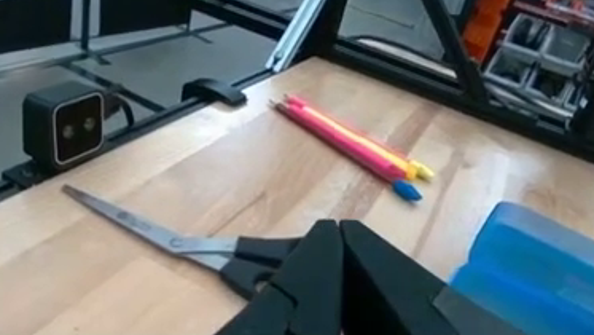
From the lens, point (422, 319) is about 0.065 m away.
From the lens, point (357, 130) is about 0.509 m away.
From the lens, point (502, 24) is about 2.040 m away.
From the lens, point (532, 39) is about 1.967 m away.
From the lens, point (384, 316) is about 0.071 m away.
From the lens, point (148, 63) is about 2.350 m away.
